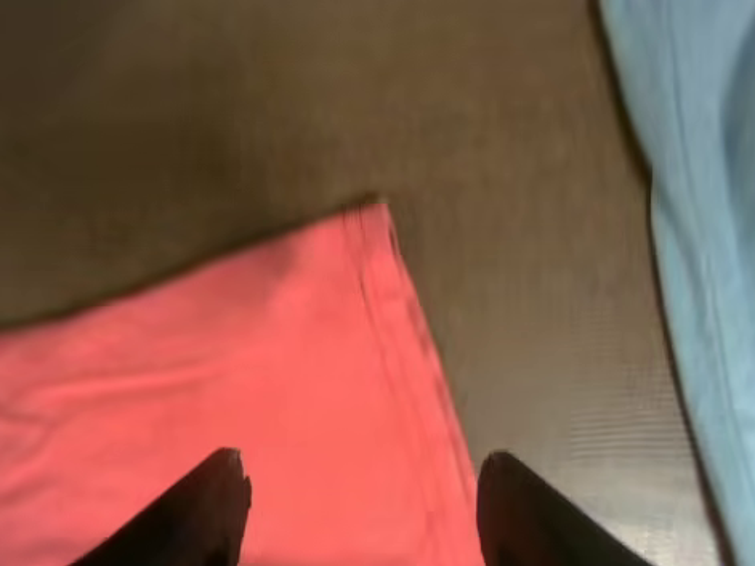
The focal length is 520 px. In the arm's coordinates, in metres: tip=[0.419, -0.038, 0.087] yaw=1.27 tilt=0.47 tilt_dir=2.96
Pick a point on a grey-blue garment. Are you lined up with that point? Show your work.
Grey-blue garment: at (741, 68)
Spot straight below the gripper: (378, 389)
Offset right in the picture ≈ 0.123 m
Offset up in the picture ≈ 0.112 m
Picture right, in the arm's axes = (cos(yaw), sin(yaw)) = (cos(1.27), sin(1.27)) = (0.296, 0.955)
Picture up, in the arm's axes = (-sin(yaw), cos(yaw)) = (-0.955, 0.296)
Move = offset right × picture right + offset up × picture up = 0.123 × (0.296, 0.955) + 0.112 × (-0.955, 0.296) = (-0.071, 0.151) m
New position = tip + move = (0.419, -0.038) + (-0.071, 0.151) = (0.348, 0.113) m
Length of the move = √((-0.071)² + 0.151²) = 0.167 m
Lined up (within 0.02 m)? 0.167 ≥ 0.02, so no
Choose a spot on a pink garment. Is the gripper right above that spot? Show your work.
Pink garment: at (29, 432)
Spot straight below the gripper: (378, 389)
Offset right in the picture ≈ -0.136 m
Offset up in the picture ≈ -0.019 m
Picture right, in the arm's axes = (cos(yaw), sin(yaw)) = (cos(1.27), sin(1.27)) = (0.296, 0.955)
Picture up, in the arm's axes = (-sin(yaw), cos(yaw)) = (-0.955, 0.296)
Move = offset right × picture right + offset up × picture up = -0.136 × (0.296, 0.955) + (-0.019) × (-0.955, 0.296) = (-0.022, -0.136) m
New position = tip + move = (0.419, -0.038) + (-0.022, -0.136) = (0.397, -0.174) m
Length of the move = √((-0.022)² + (-0.136)²) = 0.138 m
Lined up (within 0.02 m)? 0.138 ≥ 0.02, so no
